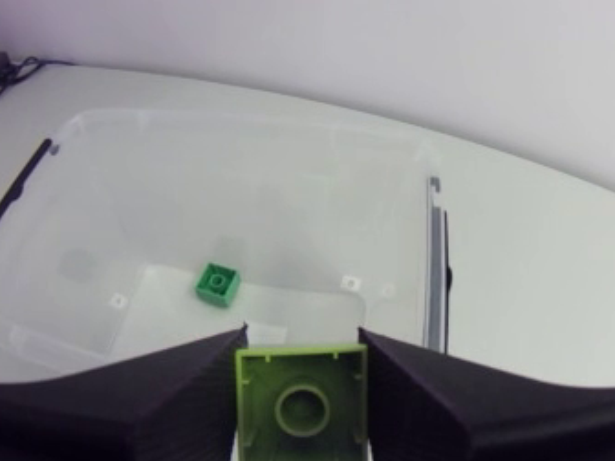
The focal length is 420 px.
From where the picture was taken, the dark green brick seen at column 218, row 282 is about 38.1 cm away.
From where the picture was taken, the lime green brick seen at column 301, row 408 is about 9.1 cm away.
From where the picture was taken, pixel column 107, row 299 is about 35.5 cm away.
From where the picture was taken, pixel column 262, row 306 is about 38.3 cm away.
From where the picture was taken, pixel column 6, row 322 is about 18.3 cm away.
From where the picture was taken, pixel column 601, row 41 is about 34.7 cm away.
